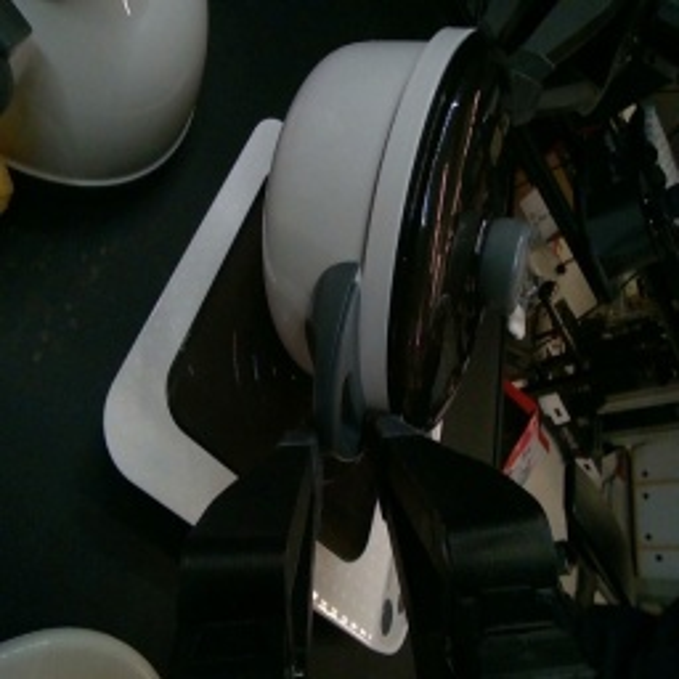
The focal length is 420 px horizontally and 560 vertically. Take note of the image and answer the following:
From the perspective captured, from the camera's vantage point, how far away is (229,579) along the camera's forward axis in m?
0.069

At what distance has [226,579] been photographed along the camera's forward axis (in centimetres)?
6.9

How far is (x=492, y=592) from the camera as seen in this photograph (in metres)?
0.071

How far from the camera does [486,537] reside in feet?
0.234

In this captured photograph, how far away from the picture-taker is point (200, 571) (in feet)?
0.227

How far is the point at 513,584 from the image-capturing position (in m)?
0.071
